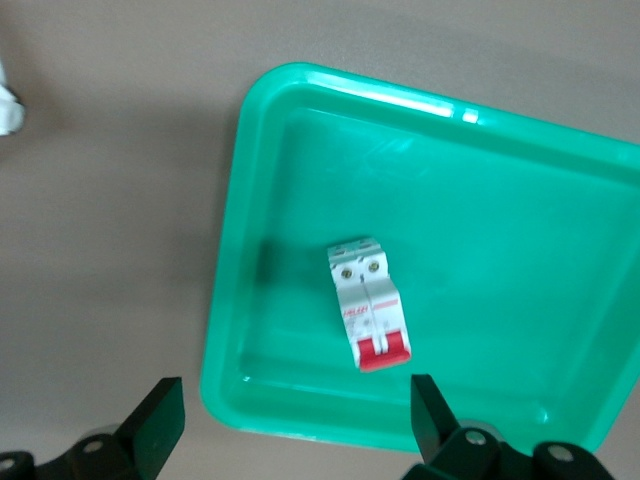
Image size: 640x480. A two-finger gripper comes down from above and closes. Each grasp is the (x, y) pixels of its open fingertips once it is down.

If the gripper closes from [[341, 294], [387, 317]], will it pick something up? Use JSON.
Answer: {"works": false, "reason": "too_narrow"}

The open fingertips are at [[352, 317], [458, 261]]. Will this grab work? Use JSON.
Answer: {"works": false, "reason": "finger_hits_object"}

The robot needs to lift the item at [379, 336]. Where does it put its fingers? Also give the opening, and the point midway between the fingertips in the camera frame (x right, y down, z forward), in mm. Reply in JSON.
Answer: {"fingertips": [[324, 311], [410, 290]], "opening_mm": 58, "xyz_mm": [30, 39, 253]}

